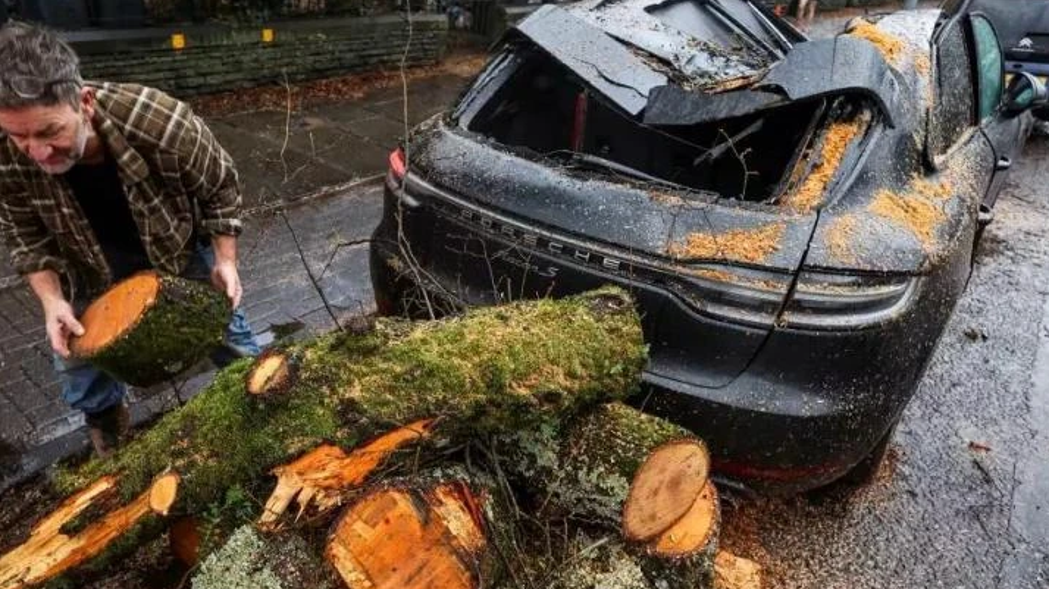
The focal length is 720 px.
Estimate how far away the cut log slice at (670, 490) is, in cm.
193.9
